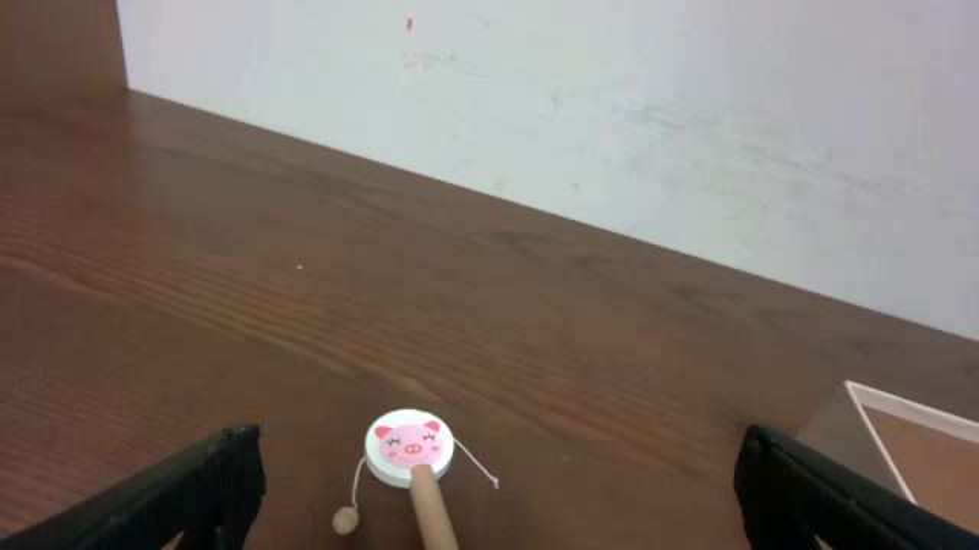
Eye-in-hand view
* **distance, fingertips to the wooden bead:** 7.0 in
